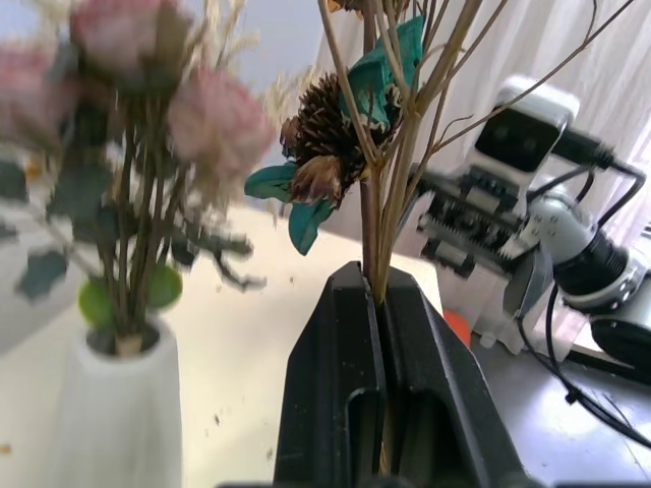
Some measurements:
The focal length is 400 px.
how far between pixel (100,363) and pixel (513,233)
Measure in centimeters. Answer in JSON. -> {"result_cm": 22.6}
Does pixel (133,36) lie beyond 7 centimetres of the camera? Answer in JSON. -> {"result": true}
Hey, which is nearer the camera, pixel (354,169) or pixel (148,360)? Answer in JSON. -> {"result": "pixel (354,169)"}
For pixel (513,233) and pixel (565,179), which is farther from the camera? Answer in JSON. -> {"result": "pixel (565,179)"}
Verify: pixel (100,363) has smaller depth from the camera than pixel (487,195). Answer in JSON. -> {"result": true}
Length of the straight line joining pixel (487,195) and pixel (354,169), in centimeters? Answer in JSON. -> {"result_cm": 18.1}
